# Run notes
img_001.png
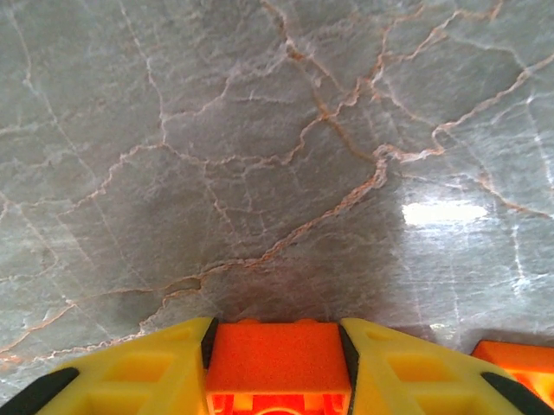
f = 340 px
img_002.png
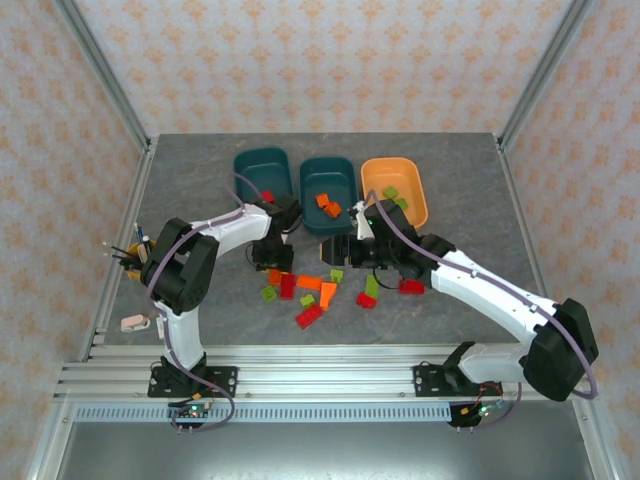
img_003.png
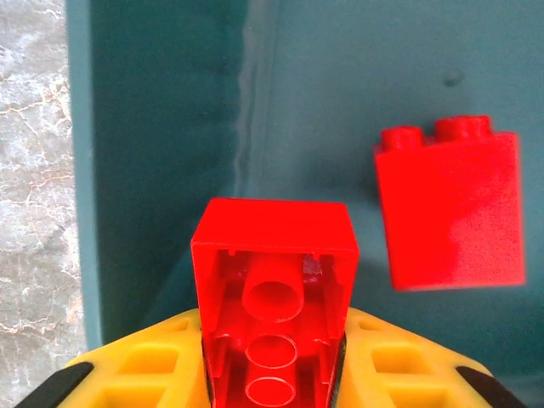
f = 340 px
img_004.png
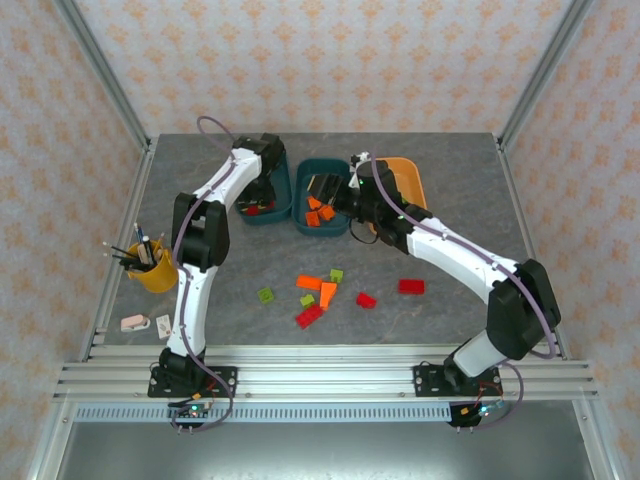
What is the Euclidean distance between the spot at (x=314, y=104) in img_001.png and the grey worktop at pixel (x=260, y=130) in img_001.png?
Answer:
0.5 inches
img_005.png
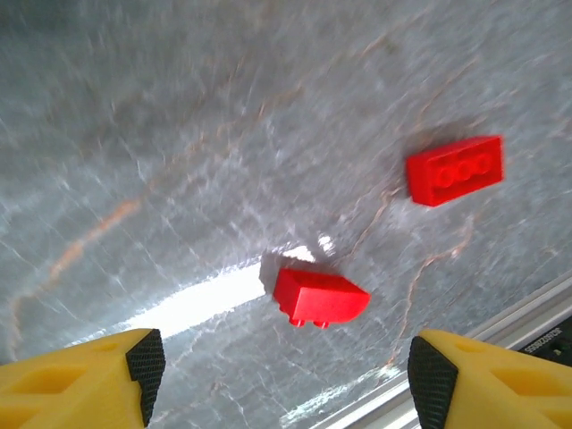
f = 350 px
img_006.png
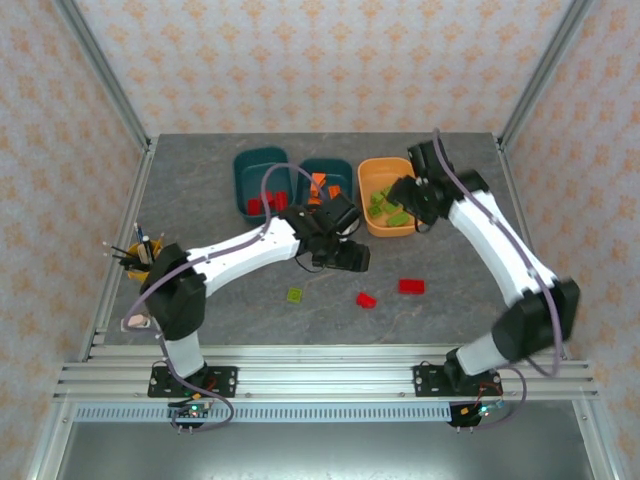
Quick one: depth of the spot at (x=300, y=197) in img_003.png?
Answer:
5.0 inches
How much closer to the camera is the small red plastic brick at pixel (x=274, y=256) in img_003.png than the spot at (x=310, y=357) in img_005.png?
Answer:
6.5 inches
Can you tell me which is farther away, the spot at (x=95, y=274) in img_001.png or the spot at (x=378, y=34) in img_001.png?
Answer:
the spot at (x=95, y=274) in img_001.png
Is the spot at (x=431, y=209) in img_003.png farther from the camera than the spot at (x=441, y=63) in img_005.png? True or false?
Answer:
false
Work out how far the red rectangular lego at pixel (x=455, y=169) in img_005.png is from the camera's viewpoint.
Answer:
8.8 inches
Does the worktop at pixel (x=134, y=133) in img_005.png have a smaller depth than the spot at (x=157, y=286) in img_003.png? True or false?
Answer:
false
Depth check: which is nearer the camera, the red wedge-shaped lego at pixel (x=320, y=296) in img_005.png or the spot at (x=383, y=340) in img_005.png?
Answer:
the red wedge-shaped lego at pixel (x=320, y=296) in img_005.png
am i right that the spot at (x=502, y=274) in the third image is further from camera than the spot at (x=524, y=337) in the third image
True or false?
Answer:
false
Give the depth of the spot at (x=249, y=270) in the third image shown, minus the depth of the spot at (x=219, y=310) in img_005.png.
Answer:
-5.3 inches
